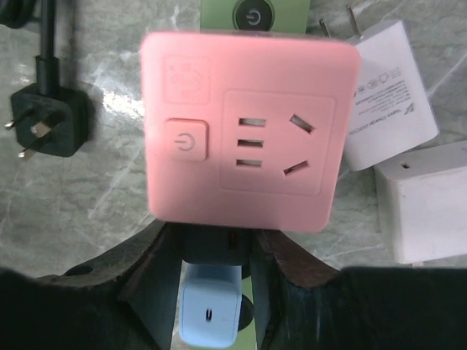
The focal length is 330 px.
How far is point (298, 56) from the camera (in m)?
0.086
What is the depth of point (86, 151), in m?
0.201
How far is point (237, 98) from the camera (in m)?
0.091
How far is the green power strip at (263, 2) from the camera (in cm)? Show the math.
Real span ≈ 4.4 cm
Opposite edges: (202, 2), (309, 2)
Apparent span = 309 − 202 = 107 px
Distance = focal length × real span ÷ apparent span = 330 × 4.4 ÷ 107 = 13.6 cm
